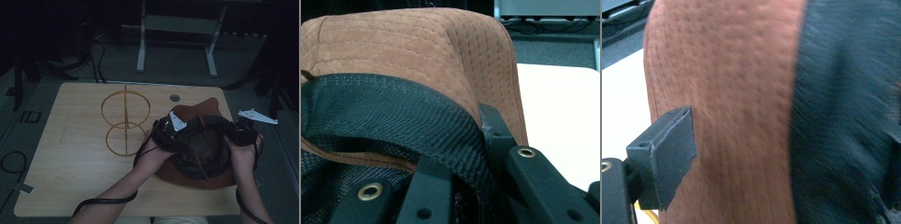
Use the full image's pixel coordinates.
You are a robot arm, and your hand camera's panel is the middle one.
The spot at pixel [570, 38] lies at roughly 63 in from the camera.
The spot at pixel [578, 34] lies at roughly 65 in from the camera.
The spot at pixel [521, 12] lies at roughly 60 in from the camera.
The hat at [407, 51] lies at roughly 4 in from the camera.
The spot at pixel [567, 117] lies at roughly 13 in from the camera.
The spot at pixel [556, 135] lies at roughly 12 in from the camera.
